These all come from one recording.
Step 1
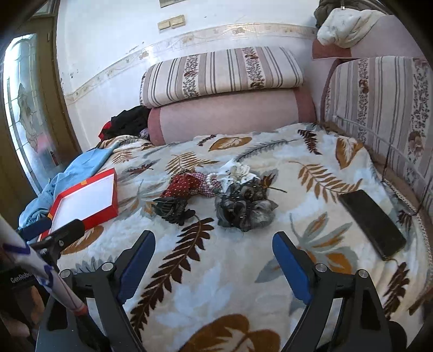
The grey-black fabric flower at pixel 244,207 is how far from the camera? I'd estimate 22.9 cm.
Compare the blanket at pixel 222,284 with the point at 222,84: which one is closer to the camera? Looks like the blanket at pixel 222,284.
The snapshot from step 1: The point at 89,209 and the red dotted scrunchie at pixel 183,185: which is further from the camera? I think the point at 89,209.
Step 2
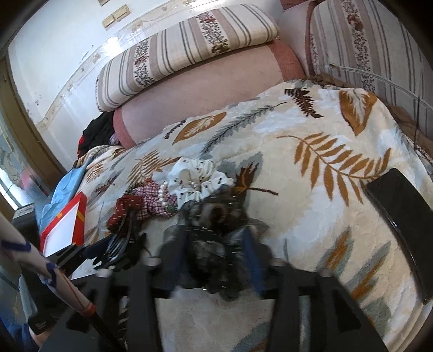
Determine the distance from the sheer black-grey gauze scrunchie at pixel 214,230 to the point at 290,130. Approximately 21.9 cm.
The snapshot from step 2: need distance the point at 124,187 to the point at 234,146 Looks like 26.5 cm.
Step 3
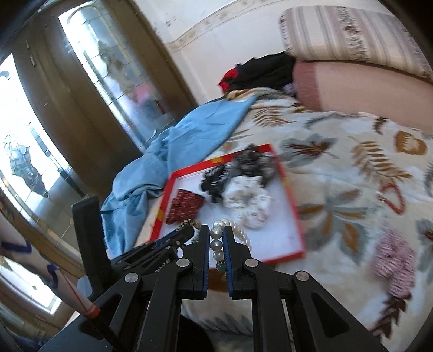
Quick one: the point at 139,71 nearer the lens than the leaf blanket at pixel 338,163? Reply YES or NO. NO
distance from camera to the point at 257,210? Around 24.7 cm.
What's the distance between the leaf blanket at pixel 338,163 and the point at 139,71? Straight line: 120.3 cm.
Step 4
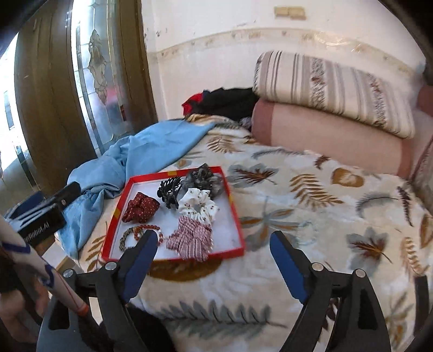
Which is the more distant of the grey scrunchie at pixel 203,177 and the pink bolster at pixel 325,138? The pink bolster lies farther out.
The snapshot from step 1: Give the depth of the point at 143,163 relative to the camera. The depth is 55.7 cm.
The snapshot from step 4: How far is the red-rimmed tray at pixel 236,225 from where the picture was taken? 30.7 cm.
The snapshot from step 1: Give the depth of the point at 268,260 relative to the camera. Depth: 19.8 cm.
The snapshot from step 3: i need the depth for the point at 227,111 Around 62.8 cm.
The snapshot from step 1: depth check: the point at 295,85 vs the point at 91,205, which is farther The point at 295,85 sits farther back.
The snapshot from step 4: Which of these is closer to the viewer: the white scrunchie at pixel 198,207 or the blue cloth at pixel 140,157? the white scrunchie
